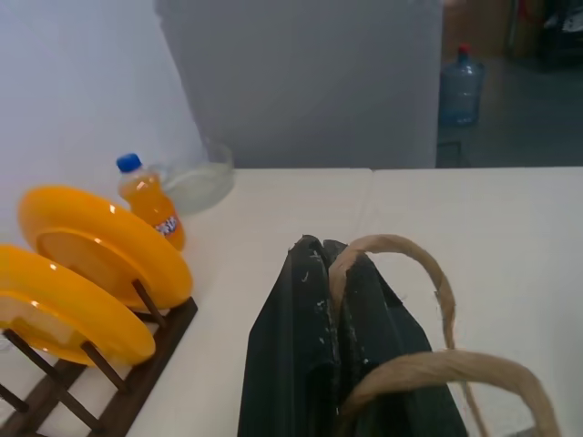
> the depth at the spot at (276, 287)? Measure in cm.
7.5 cm.
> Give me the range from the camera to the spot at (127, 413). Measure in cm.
32.2 cm.
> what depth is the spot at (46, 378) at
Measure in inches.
14.1 in.
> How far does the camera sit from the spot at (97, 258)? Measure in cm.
31.2 cm.
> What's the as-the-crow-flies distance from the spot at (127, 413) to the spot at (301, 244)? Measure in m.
0.326 m.
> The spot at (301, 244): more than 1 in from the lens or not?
Yes.
